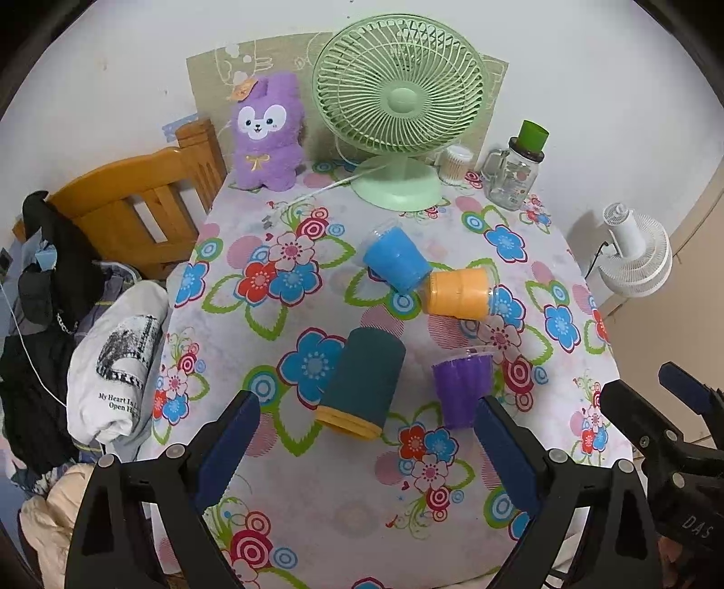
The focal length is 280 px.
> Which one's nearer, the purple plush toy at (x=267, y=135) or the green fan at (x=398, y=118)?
the green fan
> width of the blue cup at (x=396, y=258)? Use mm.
77 mm
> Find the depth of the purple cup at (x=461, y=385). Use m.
0.255 m
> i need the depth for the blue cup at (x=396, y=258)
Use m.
0.332 m
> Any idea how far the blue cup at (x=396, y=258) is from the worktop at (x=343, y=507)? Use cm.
29.2 cm
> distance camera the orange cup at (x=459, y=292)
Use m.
0.312 m
